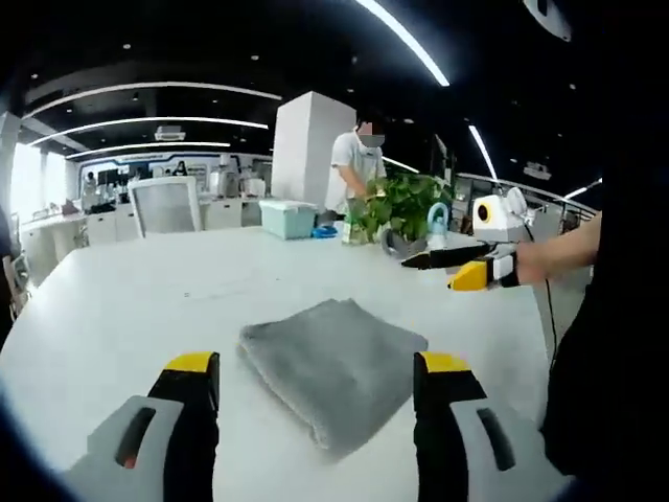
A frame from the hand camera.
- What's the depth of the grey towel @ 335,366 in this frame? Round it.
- about 20 cm
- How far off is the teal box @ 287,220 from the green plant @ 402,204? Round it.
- about 43 cm
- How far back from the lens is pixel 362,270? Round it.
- about 59 cm
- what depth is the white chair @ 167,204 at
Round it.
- about 89 cm
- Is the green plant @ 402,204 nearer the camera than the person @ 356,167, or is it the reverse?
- the green plant
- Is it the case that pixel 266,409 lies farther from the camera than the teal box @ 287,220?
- nope
